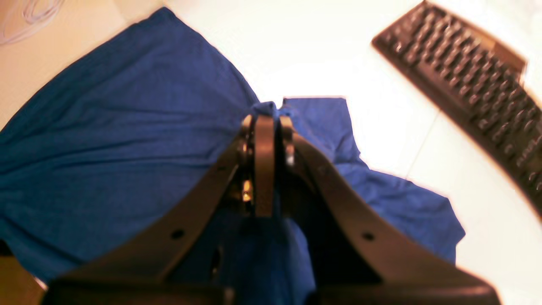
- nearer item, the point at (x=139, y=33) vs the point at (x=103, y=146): the point at (x=103, y=146)
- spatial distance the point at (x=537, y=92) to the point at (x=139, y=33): 0.692 m
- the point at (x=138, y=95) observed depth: 0.369 m
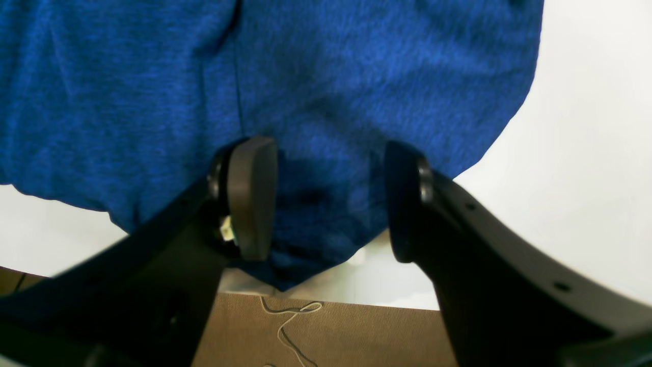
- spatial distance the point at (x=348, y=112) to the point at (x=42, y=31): 0.133 m
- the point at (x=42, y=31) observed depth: 0.114 m
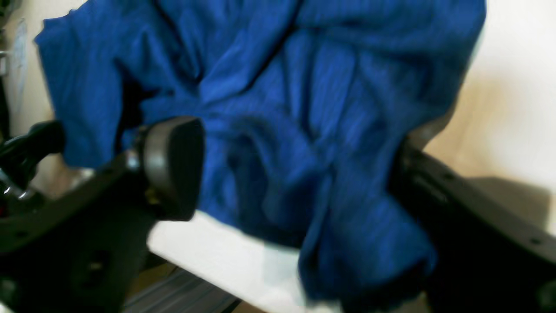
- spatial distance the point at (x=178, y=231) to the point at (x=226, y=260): 0.055 m
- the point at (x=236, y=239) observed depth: 0.160 m
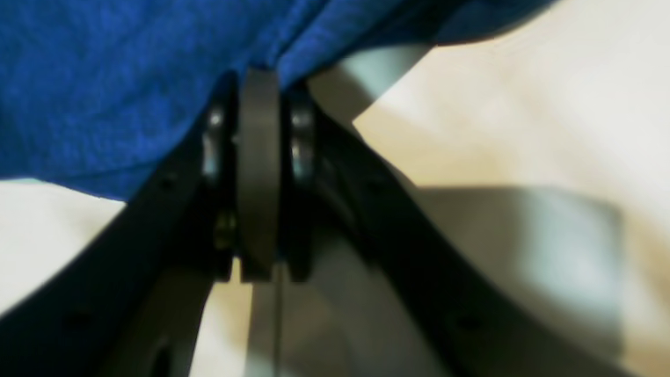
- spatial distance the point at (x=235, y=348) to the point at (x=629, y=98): 0.111 m
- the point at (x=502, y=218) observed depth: 0.113 m
